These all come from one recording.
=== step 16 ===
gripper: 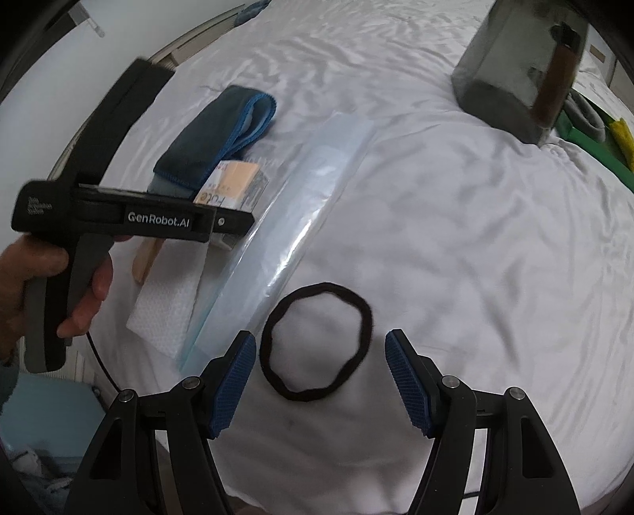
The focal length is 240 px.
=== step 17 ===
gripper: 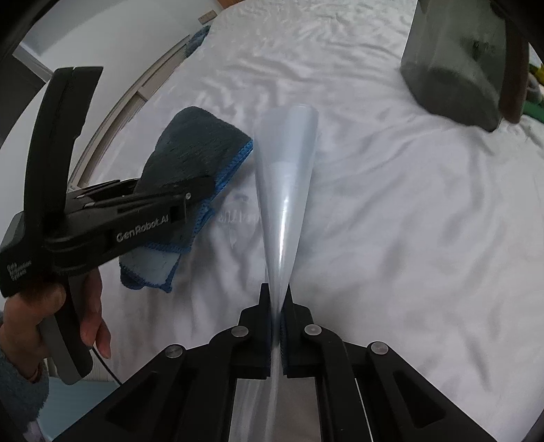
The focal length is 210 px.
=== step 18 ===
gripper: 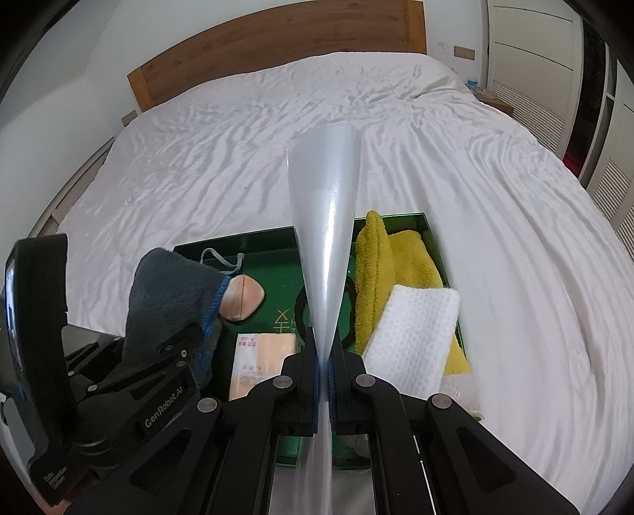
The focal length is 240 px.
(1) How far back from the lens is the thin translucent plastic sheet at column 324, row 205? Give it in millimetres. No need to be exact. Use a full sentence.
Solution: Seen from the camera, the thin translucent plastic sheet at column 324, row 205 lies at a depth of 121 millimetres.
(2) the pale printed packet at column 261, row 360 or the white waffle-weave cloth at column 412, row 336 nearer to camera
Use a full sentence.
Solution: Comparing how far the pale printed packet at column 261, row 360 and the white waffle-weave cloth at column 412, row 336 are from the camera, the nearer is the white waffle-weave cloth.
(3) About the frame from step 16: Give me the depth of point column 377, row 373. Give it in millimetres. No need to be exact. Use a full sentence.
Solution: From where the picture was taken, point column 377, row 373 is about 127 millimetres away.
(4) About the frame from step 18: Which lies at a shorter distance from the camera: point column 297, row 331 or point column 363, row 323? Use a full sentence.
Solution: Of point column 297, row 331 and point column 363, row 323, the one in front from the camera's view is point column 363, row 323.
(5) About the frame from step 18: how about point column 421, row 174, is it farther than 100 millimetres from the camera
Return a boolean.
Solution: true
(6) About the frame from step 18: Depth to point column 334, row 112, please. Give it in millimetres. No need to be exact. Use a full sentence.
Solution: The camera's distance to point column 334, row 112 comes out to 489 millimetres.
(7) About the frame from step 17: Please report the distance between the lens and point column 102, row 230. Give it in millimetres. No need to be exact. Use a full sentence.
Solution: Point column 102, row 230 lies at roughly 75 millimetres from the camera.
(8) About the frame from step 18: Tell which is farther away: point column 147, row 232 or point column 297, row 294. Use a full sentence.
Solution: Between point column 297, row 294 and point column 147, row 232, the one that lies farther from the camera is point column 147, row 232.
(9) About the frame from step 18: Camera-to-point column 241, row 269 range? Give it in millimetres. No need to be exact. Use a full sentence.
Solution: Point column 241, row 269 sits 241 millimetres from the camera.
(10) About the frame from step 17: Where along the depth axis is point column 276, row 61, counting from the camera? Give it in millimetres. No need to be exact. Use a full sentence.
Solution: The camera's distance to point column 276, row 61 comes out to 295 millimetres.
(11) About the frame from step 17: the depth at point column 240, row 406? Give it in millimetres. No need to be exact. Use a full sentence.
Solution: The z-distance from the camera to point column 240, row 406 is 115 millimetres.
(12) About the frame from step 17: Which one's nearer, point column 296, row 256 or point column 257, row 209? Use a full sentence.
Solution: Checking point column 296, row 256 against point column 257, row 209, the one with less depth is point column 296, row 256.
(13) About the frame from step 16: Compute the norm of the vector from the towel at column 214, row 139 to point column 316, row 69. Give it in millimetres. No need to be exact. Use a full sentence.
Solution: The distance separating the towel at column 214, row 139 and point column 316, row 69 is roughly 186 millimetres.
